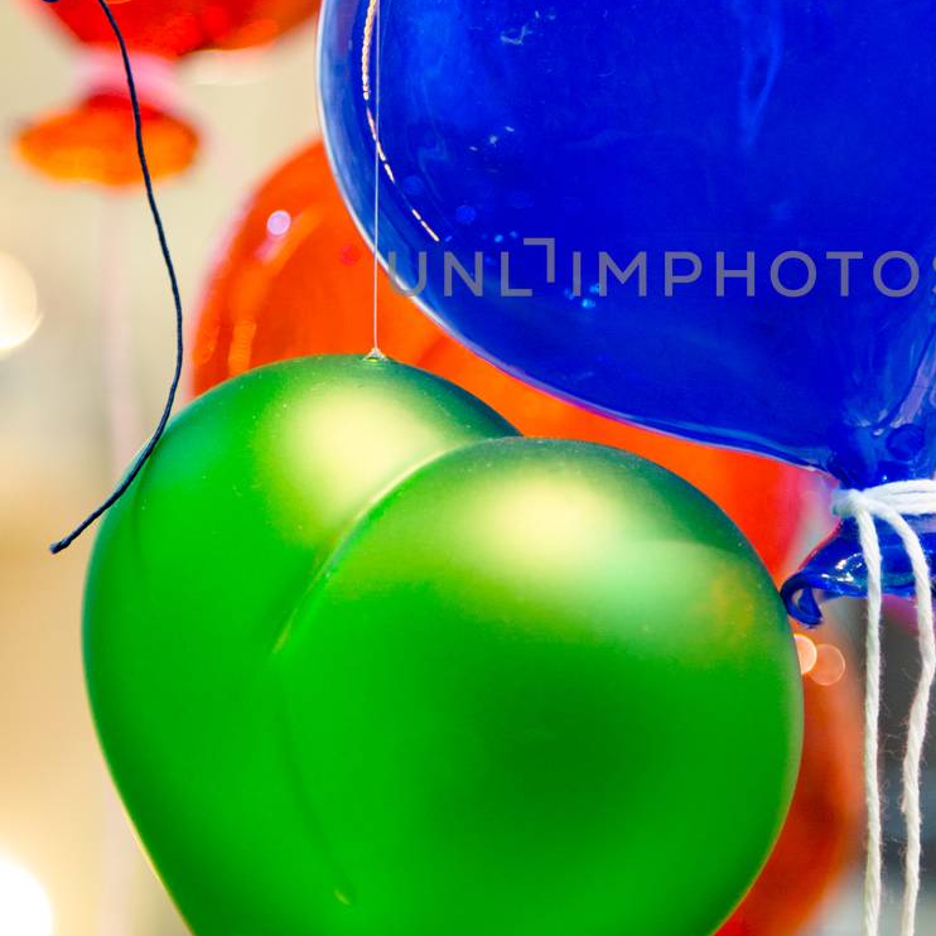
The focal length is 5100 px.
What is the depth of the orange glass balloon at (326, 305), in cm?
97.6
